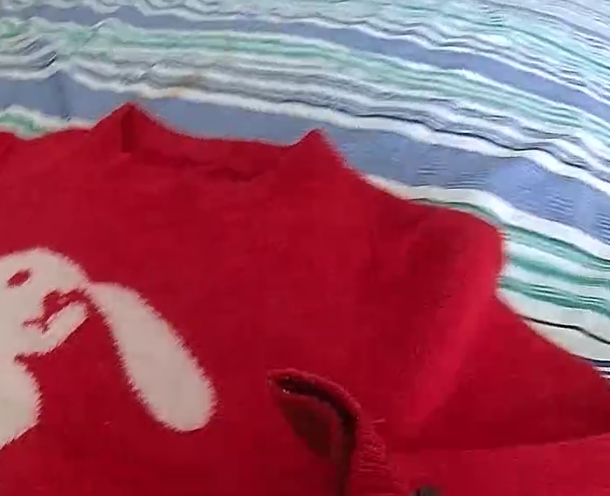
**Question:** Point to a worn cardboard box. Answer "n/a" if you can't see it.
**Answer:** n/a

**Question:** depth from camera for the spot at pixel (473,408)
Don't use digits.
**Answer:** seventeen centimetres

